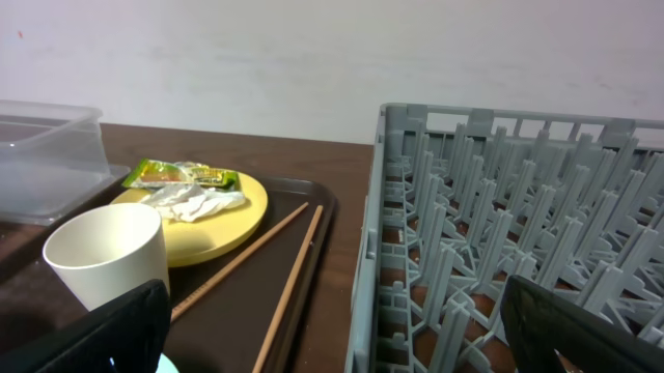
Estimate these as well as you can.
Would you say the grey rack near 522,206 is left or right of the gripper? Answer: right
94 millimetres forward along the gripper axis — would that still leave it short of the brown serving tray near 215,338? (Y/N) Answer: Y
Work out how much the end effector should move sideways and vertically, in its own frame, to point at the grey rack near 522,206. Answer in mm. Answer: right: 225, down: 115
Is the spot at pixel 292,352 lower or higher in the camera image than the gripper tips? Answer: lower
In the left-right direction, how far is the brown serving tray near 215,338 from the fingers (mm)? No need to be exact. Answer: left: 91
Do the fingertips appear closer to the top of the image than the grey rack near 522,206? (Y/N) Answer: N
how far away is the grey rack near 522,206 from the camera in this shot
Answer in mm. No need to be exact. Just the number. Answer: 393
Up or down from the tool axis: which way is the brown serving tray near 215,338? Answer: down
